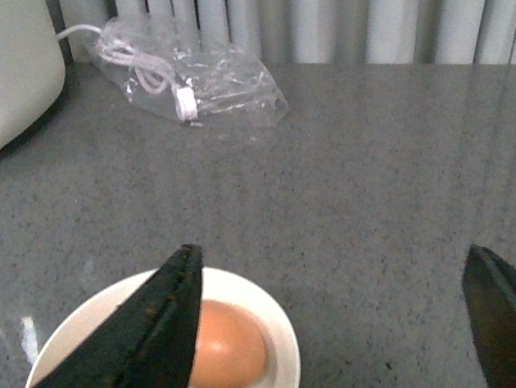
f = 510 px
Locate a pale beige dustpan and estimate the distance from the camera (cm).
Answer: I can't find the pale beige dustpan in this picture.
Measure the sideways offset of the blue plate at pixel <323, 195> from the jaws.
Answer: No blue plate in view, so I can't say.
For alignment with the egg at pixel <226, 347>, how should the TCP move sideways and vertically in the tool frame?
Answer: Left by 3.5 cm, down by 13.1 cm
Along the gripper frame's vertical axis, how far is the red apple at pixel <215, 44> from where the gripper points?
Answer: The camera can't see the red apple from here.
